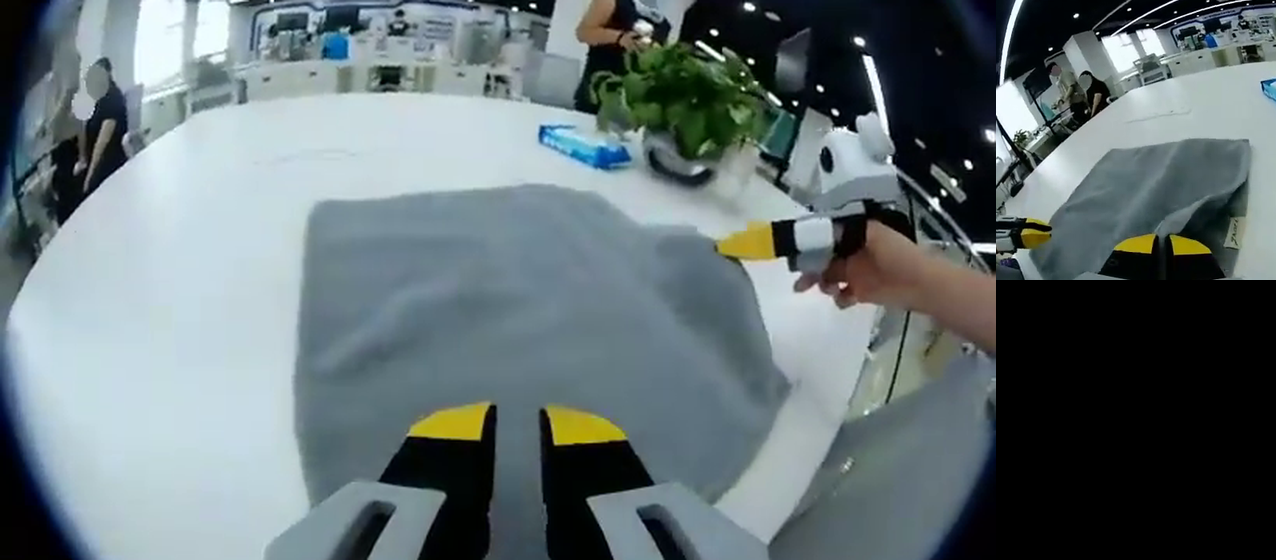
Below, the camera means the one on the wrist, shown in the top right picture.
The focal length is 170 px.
What is the distance between the camera and the small label seen at (1233, 233)?
Answer: 137 mm
Of the spot at pixel (1110, 67) and the spot at pixel (1267, 170), which has the smaller depth?
Answer: The spot at pixel (1267, 170)
the spot at pixel (1184, 70) vs the spot at pixel (1130, 13), which is further away
Answer: The spot at pixel (1130, 13)
